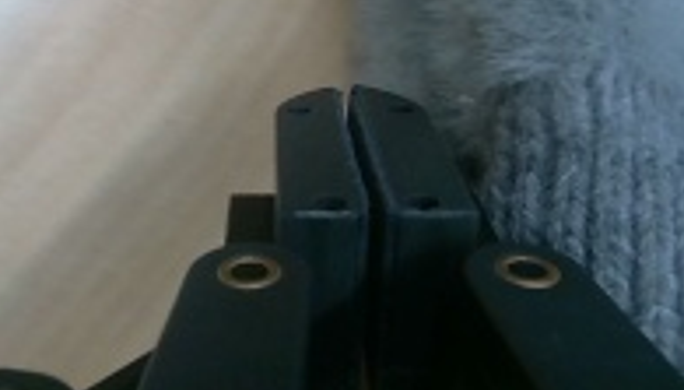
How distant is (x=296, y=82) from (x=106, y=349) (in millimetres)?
59

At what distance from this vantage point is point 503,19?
10.8 centimetres

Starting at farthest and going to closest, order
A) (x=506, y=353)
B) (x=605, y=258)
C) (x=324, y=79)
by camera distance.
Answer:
1. (x=324, y=79)
2. (x=605, y=258)
3. (x=506, y=353)

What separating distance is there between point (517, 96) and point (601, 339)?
44 millimetres

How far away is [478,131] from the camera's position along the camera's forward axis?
0.105 m

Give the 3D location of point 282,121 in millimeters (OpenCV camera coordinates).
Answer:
(-8, -10, 104)

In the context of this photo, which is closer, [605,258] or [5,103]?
[605,258]

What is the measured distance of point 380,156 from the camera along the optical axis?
94mm

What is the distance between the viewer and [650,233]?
0.324 feet

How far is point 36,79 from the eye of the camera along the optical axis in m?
0.127

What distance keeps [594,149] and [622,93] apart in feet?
0.034

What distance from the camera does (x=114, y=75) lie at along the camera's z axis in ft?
0.433

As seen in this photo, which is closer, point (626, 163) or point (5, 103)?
point (626, 163)

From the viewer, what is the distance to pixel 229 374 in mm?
63

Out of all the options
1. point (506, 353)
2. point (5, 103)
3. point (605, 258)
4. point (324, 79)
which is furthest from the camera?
point (324, 79)

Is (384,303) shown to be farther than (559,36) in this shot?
No

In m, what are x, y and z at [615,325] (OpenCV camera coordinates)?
(0.024, 0.011, 0.069)

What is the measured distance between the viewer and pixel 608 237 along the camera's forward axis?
98 mm

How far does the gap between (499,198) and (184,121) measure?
0.061 meters

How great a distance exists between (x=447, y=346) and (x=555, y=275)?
15 millimetres

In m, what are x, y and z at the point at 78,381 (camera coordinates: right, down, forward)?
(-0.042, 0.029, 0.118)

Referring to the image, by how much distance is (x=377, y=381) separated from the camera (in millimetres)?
88

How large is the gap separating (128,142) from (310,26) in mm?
43
